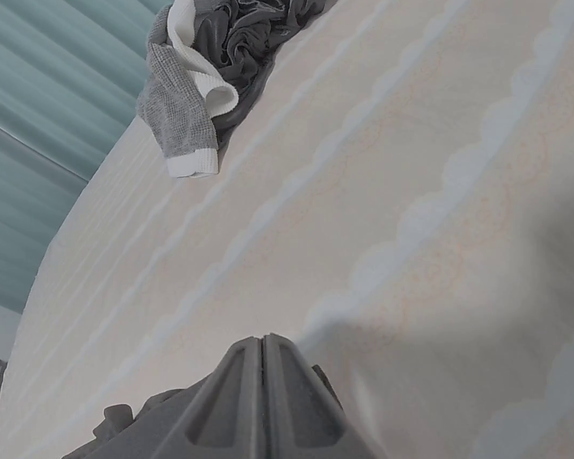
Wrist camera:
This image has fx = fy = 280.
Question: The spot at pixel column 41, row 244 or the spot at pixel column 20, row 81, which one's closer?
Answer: the spot at pixel column 20, row 81

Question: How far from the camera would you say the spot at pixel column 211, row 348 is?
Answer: 6.0 in

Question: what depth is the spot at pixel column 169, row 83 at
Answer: 8.9 in

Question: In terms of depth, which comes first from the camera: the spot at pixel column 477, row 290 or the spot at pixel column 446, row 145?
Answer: the spot at pixel column 477, row 290

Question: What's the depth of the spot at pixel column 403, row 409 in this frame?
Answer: 3.3 in

